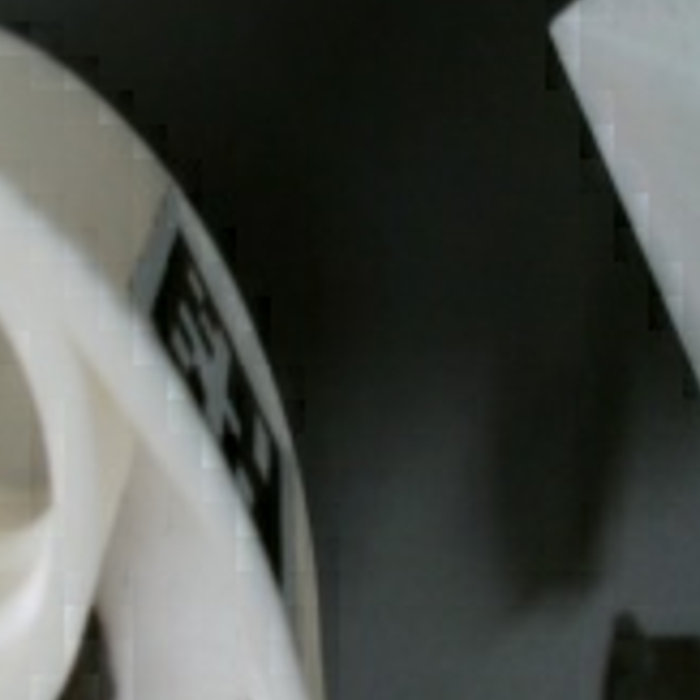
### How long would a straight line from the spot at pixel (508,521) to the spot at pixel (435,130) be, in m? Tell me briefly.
Around 0.033 meters, point to point.

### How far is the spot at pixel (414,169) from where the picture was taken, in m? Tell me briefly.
0.085 meters from the camera.

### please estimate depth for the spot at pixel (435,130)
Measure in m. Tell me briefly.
0.085 meters or so.

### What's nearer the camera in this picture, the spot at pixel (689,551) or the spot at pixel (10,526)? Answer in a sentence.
The nearer one is the spot at pixel (10,526).

